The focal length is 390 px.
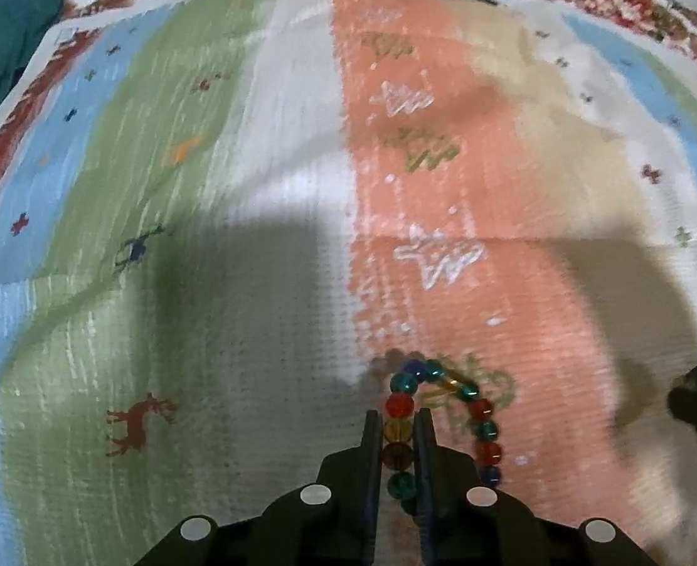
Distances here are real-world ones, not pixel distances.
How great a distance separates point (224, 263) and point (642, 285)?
22.8cm

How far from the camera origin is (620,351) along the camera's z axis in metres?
0.159

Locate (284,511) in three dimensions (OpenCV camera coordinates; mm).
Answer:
(-14, 44, 65)

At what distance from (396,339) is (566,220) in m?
0.128

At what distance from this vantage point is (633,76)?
0.323 meters

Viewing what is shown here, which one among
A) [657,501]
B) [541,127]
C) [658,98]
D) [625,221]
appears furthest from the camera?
[658,98]

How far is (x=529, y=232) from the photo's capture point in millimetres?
191

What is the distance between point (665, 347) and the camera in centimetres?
16.0

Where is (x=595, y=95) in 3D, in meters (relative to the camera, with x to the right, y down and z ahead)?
(0.227, -0.191, 0.284)

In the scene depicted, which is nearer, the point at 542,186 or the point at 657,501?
the point at 657,501

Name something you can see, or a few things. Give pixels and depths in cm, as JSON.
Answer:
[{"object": "striped cloth", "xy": [240, 266], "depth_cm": 17.0}]

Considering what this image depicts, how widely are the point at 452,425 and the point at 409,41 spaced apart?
0.302 metres

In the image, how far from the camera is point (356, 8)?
0.310m

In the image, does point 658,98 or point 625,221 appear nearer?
point 625,221

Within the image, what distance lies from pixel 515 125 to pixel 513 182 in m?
0.058

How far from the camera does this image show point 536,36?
1.084 ft

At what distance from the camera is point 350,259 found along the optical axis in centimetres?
17.6

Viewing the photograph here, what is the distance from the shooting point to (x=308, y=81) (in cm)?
24.7
